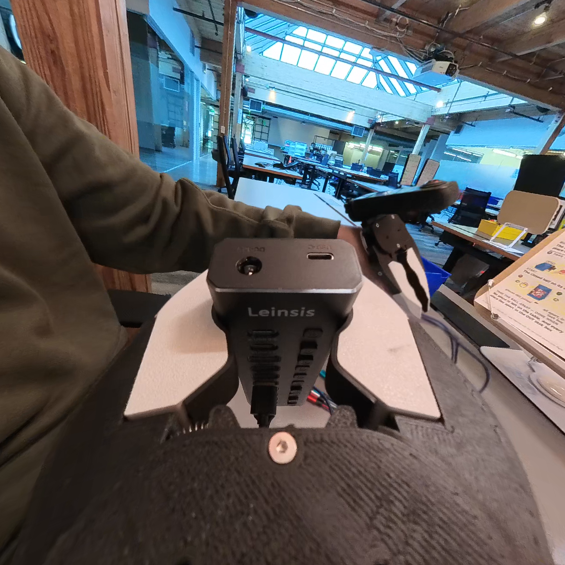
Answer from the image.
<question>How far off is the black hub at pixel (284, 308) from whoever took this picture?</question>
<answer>80 mm</answer>
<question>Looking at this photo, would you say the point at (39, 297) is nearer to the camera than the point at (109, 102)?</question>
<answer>yes</answer>
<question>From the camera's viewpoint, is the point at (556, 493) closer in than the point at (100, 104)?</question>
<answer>yes</answer>
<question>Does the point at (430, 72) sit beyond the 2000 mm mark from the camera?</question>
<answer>yes</answer>
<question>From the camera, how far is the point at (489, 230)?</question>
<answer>2137 mm</answer>
